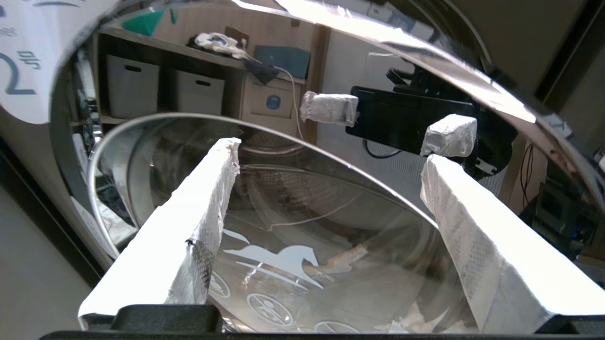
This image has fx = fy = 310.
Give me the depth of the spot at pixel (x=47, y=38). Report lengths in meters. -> 0.257 meters
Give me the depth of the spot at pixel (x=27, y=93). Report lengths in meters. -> 0.282 meters
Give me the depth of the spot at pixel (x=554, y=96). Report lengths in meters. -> 0.424 meters
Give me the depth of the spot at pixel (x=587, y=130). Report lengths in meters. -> 0.440 meters
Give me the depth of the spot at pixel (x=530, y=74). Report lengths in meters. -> 0.393 meters
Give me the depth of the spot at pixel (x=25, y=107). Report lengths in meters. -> 0.289 meters
